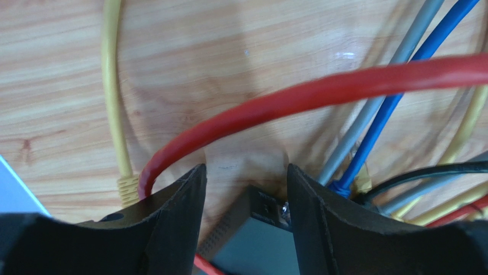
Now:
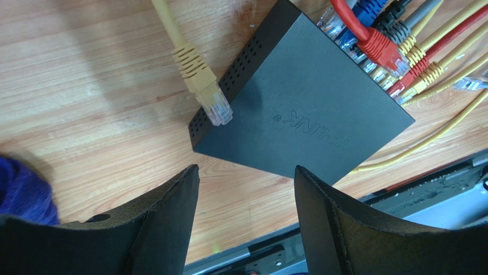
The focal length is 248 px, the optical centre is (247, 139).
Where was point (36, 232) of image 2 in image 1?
on the gripper
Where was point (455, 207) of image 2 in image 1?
out of view
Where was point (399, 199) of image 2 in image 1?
out of view
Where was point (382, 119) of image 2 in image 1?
out of view
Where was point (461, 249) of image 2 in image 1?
on the gripper
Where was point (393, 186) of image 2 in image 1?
out of view
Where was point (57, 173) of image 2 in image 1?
out of view
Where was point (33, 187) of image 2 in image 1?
out of view
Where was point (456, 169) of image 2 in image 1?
out of view
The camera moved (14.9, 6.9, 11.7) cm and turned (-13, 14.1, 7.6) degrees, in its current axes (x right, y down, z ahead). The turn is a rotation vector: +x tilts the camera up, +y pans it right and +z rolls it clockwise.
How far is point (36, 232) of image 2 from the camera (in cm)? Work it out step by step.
Match in image 1: it moves with the camera, so can't triangulate
Depth by eye ≈ 3.8 cm
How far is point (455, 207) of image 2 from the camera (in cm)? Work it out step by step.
Match in image 1: out of view, so can't triangulate
Depth by eye ≈ 58.7 cm
